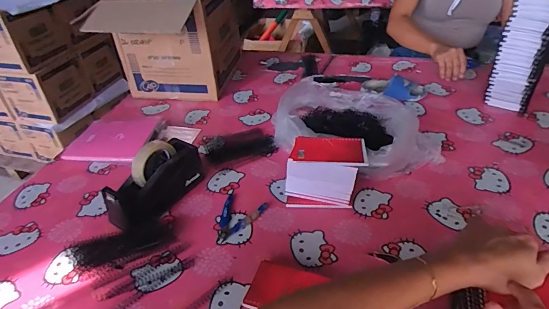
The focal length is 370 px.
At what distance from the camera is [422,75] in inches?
47.70

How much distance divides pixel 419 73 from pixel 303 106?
465mm

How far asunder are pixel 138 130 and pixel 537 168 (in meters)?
0.95

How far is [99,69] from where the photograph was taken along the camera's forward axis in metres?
2.37

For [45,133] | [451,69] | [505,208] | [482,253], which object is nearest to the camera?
[482,253]

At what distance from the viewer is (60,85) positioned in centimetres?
214.3

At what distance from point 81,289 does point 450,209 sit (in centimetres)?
69.2

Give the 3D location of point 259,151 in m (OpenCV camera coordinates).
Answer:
(-0.037, -0.008, 0.914)

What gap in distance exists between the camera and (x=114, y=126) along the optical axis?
3.161ft

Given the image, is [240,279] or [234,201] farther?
[234,201]

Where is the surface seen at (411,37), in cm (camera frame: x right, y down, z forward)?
(51.5, -44.0, 137.8)

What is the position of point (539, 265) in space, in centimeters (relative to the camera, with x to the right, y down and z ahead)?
(27.9, 11.7, 38.5)

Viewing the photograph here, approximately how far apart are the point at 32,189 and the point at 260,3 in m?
1.91

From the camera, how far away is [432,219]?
702mm

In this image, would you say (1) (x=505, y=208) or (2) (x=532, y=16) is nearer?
(1) (x=505, y=208)

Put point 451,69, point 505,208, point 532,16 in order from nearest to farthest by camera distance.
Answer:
1. point 505,208
2. point 532,16
3. point 451,69

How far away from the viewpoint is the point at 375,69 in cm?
125.2

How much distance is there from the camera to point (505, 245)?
390 mm

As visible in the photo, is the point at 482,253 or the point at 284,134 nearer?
the point at 482,253

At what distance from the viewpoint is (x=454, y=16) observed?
1.33 m

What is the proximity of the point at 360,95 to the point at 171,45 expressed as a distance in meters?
0.56

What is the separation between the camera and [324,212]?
2.412 feet

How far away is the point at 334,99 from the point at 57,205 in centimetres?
71.2
